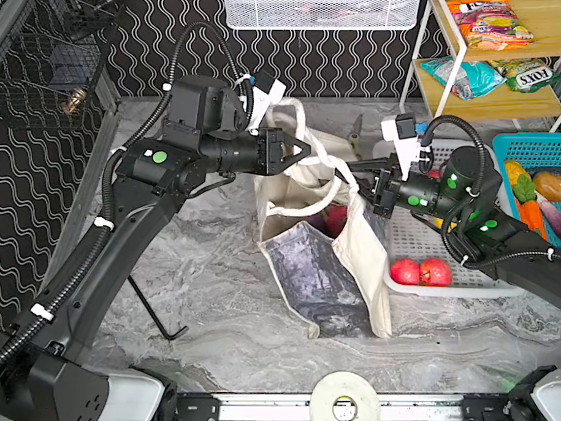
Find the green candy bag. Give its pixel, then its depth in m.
(528, 75), 1.019 m
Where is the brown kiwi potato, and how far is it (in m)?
(560, 191), 1.000 m
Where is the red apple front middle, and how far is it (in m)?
(434, 272), 0.867 m
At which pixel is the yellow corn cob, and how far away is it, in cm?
(515, 169), 102.1 cm
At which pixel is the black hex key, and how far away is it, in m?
(133, 281), 0.913 m
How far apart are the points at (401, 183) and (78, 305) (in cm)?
43.5
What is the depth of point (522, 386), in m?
0.681
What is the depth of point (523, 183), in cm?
100.4
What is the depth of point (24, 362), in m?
0.388
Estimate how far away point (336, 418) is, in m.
0.765
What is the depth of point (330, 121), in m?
1.184
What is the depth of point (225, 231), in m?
0.985
